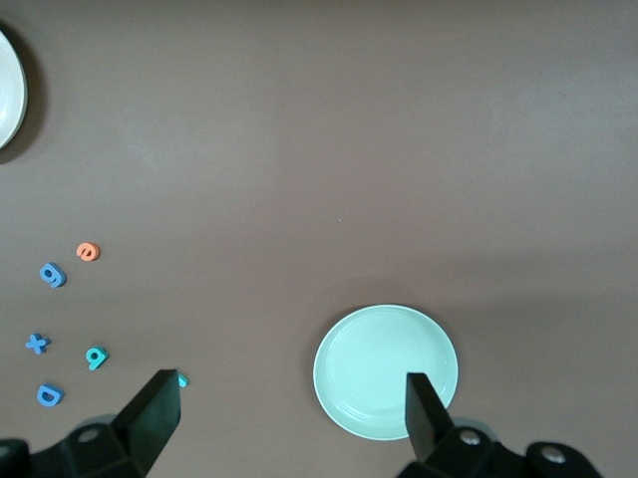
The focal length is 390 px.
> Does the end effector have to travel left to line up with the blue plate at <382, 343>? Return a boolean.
False
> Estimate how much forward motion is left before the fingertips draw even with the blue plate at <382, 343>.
0.367 metres in the pointing direction.
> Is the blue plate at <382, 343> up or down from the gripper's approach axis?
It's down in the gripper's frame.
